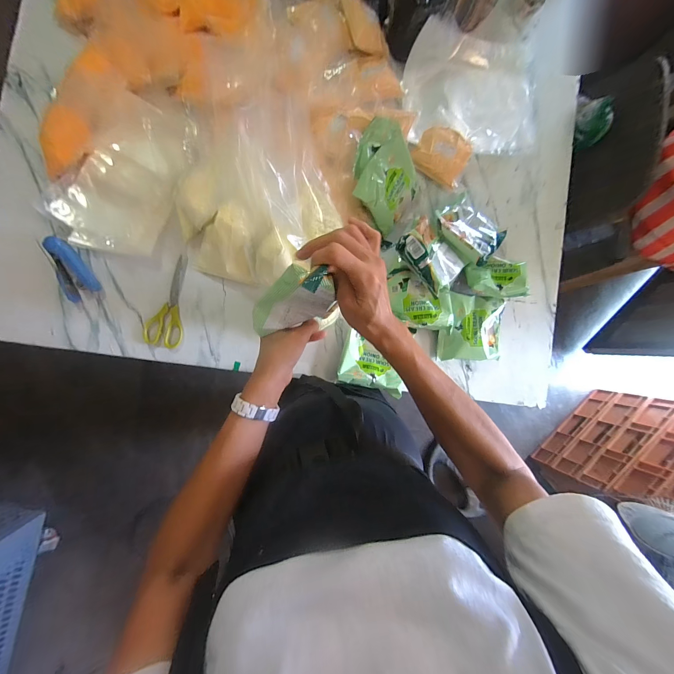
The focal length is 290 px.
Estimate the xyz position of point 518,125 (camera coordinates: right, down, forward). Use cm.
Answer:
(43.2, -50.3, 69.6)

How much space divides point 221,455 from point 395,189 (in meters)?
0.560

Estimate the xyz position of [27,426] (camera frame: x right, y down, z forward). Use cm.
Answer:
(-134.1, 38.7, 127.1)

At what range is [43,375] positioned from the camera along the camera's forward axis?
138.8cm

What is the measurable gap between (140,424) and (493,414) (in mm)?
1572

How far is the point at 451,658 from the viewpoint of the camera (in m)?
0.153

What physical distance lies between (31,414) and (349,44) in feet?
5.947

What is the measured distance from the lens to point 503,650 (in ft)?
0.499

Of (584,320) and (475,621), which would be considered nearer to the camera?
(475,621)

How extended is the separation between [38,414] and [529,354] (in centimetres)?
192.4

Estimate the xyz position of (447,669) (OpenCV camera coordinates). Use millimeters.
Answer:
(56, 170, 150)

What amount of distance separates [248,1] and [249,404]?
2.532 feet

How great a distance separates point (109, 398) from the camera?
1.169 meters

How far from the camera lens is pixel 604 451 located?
1198 mm

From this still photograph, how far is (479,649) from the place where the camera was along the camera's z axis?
0.503 feet

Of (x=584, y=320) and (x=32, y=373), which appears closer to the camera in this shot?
(x=32, y=373)

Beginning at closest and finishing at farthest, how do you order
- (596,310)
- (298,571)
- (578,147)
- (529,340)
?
1. (298,571)
2. (529,340)
3. (578,147)
4. (596,310)

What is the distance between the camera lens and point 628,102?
1.146m

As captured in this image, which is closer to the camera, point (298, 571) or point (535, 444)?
point (298, 571)

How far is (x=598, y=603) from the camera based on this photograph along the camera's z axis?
181 millimetres

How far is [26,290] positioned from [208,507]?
0.570 metres

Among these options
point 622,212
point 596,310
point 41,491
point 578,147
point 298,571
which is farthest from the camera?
point 596,310

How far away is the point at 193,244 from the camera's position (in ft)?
1.886
